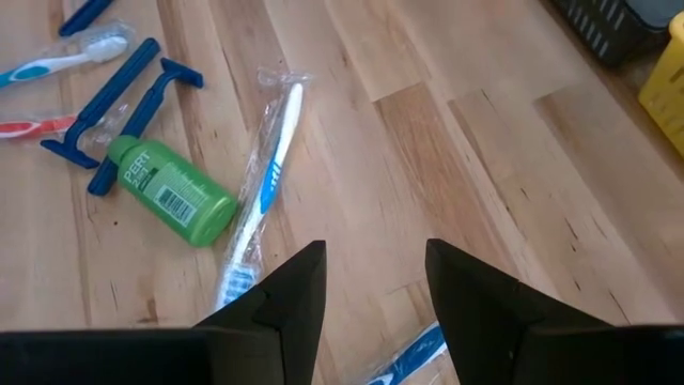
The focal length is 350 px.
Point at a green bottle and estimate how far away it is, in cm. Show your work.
Position in the image: (170, 193)
Edge pixels: (149, 209), (187, 161)
Apparent span = sqrt((187 - 149)^2 + (209 - 161)^2) = 61 px
True span ≈ 3.7 cm
Depth = focal length * true span / apparent span = 350 * 3.7 / 61 = 21.2 cm
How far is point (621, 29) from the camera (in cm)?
18.1
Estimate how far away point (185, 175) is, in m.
0.215
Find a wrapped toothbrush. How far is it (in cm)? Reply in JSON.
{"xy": [262, 193], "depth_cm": 21.6}
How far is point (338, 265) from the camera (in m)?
0.205
